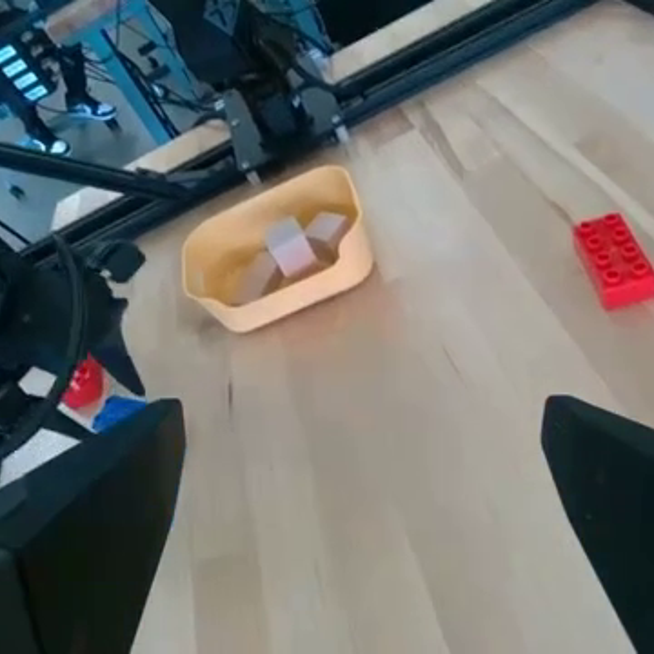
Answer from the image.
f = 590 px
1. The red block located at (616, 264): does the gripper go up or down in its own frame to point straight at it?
Move down.
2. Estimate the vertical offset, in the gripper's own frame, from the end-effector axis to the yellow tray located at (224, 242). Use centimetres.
The gripper should go 6.1 cm down.
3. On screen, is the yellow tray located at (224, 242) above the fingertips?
Yes.
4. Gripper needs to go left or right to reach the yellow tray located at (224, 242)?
Should be left.
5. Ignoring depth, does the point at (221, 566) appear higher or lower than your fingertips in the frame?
The point at (221, 566) is lower in the frame.
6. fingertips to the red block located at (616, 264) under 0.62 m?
Yes.
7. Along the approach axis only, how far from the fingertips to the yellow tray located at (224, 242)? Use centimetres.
41.9 cm from the fingertips.
